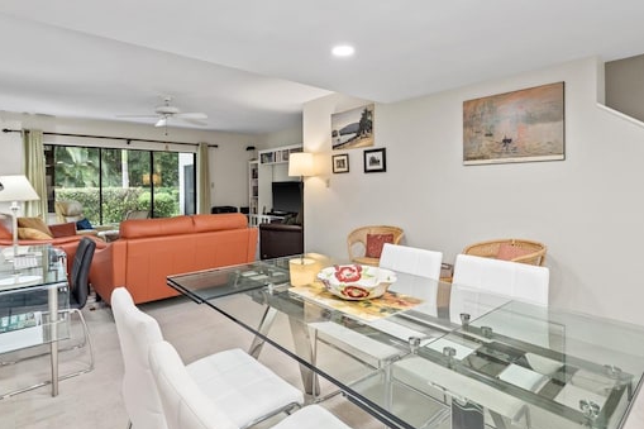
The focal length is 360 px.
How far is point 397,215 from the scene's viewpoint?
423 cm

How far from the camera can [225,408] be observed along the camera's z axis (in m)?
1.35

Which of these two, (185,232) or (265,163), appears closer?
(185,232)

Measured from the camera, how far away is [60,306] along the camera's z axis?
2815mm

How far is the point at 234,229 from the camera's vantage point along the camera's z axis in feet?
13.3

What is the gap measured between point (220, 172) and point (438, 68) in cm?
618

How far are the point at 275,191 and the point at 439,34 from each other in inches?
209

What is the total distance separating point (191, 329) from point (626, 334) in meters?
2.90

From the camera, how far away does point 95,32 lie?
7.42ft

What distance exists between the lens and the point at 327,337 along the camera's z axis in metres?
1.50

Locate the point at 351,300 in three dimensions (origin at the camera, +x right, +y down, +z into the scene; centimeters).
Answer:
(14, 42, 178)

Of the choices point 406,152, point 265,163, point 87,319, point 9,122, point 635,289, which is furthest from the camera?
point 265,163

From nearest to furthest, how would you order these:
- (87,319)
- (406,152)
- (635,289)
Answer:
(635,289) < (87,319) < (406,152)

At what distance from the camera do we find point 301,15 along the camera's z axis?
2.09 meters

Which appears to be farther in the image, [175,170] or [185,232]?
[175,170]

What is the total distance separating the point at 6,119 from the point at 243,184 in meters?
4.39

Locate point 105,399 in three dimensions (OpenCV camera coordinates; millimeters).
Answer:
(-1255, 1067, 2138)

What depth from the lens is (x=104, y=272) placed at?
347cm

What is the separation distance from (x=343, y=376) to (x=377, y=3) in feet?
6.12

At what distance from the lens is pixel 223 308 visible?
180 cm

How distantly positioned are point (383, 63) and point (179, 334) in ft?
9.13

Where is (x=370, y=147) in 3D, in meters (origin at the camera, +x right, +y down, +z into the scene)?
(0.60, -0.85, 4.49)

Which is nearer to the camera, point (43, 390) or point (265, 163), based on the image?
point (43, 390)
